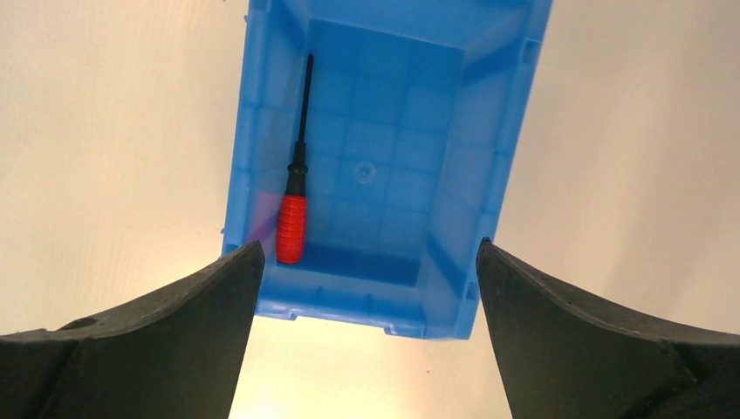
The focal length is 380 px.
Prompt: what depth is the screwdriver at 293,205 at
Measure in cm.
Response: 30.1 centimetres

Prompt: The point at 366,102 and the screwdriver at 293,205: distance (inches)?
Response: 4.0 inches

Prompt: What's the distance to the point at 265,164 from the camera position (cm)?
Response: 23.5 centimetres

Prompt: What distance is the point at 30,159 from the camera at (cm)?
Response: 30.3 centimetres

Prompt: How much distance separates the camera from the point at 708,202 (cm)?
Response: 33.8 centimetres

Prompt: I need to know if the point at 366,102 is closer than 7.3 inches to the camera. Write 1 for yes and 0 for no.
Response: 0

